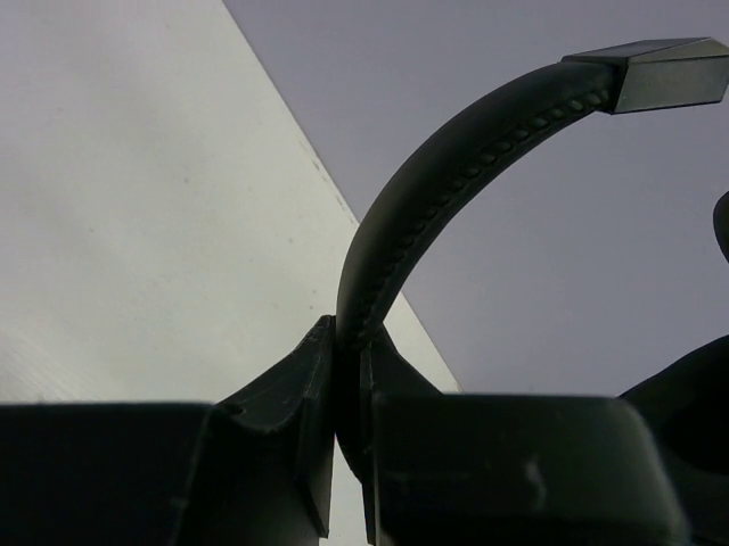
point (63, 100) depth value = 0.449 meters
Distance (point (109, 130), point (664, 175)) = 0.680 meters
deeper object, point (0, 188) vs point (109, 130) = point (109, 130)
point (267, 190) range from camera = 0.661 meters
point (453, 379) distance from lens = 1.044 meters
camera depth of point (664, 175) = 0.578 meters
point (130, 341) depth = 0.471 meters
